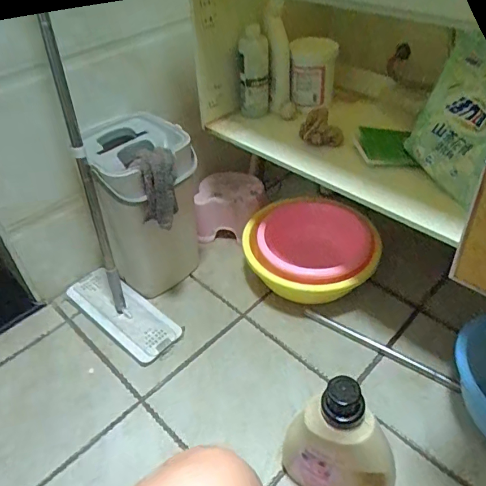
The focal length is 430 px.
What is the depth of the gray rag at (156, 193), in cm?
89.9
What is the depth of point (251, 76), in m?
0.918
